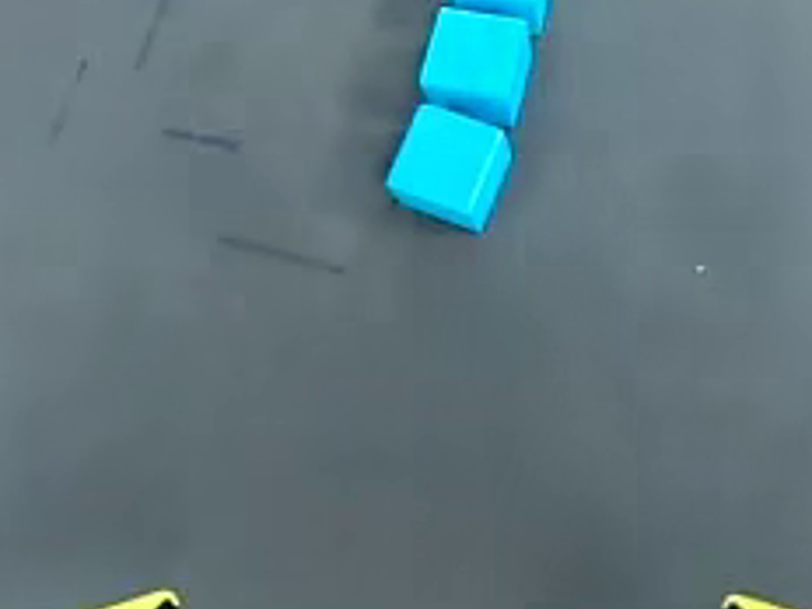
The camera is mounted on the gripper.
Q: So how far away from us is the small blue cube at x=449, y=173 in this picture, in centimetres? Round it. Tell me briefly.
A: The small blue cube at x=449, y=173 appears at a camera distance of 23 centimetres.
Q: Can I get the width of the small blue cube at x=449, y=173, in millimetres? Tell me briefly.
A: The physical width of the small blue cube at x=449, y=173 comes out to 35 millimetres.
